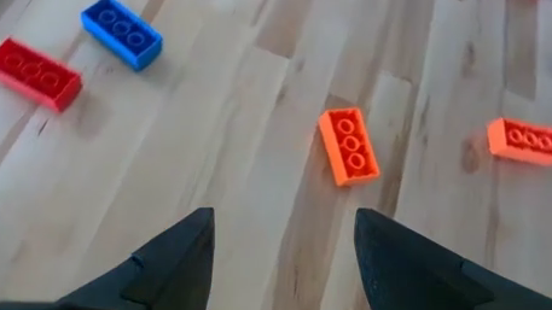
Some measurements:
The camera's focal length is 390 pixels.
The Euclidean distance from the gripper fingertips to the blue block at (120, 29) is 0.293 m.
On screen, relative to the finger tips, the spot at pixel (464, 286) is lower.
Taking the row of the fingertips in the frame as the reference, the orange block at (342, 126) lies above it.
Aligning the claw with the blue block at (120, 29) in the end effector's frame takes 0.128 m to the left and 0.047 m up.
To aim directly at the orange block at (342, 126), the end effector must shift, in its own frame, down.
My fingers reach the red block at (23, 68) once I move 0.192 m to the left, 0.020 m up and 0.213 m forward.
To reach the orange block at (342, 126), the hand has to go right.
